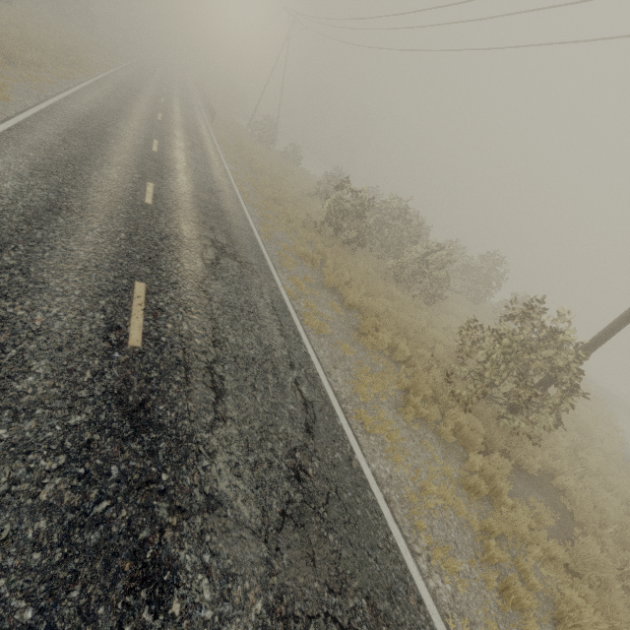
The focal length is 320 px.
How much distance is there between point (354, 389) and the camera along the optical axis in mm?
7117

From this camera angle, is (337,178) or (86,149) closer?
(86,149)

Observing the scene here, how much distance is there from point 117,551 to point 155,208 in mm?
8399

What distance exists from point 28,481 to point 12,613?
102 centimetres

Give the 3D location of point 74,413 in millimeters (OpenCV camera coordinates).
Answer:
(-2807, 1154, 3674)

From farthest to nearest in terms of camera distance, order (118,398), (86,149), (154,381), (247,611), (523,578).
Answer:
(86,149), (523,578), (154,381), (118,398), (247,611)

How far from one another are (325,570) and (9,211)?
26.3ft

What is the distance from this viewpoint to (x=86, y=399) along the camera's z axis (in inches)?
152

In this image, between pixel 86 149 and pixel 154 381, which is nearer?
pixel 154 381

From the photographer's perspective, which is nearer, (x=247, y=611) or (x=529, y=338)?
(x=247, y=611)

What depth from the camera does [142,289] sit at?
234 inches

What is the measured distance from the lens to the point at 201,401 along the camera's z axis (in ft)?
15.3

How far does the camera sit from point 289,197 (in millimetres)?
20156

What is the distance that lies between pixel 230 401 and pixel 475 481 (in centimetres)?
526

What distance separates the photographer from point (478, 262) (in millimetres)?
20969

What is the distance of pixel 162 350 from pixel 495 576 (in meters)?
6.33

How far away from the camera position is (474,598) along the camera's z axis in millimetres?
4645

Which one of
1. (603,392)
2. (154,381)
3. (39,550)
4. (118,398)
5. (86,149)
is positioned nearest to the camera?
(39,550)

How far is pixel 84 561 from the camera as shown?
9.08 feet

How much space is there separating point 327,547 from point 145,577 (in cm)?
207

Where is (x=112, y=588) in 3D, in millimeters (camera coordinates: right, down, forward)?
(-1750, 2363, 2725)
